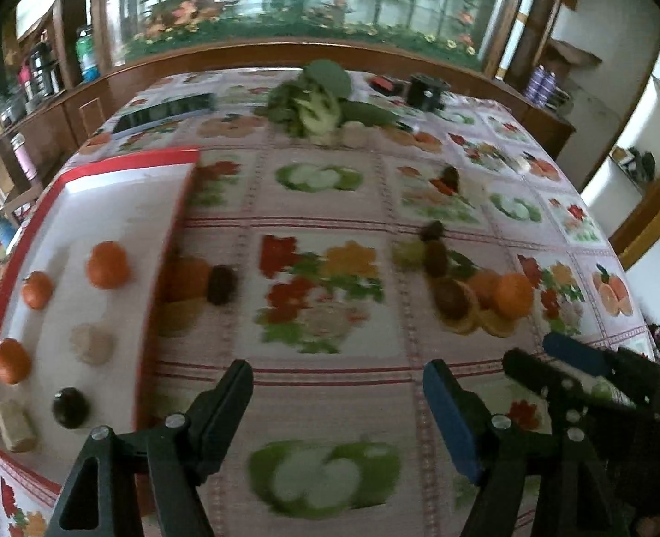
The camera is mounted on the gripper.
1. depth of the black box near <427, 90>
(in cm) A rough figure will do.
Approx. 39 cm
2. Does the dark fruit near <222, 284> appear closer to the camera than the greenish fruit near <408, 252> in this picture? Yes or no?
Yes
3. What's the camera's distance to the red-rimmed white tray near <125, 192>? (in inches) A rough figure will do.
Approx. 9 in
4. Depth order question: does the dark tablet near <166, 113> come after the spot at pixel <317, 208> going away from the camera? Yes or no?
Yes
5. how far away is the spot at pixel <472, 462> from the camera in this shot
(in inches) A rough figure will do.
Approx. 2 in
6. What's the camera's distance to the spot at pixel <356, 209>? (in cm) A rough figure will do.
Approx. 24 cm
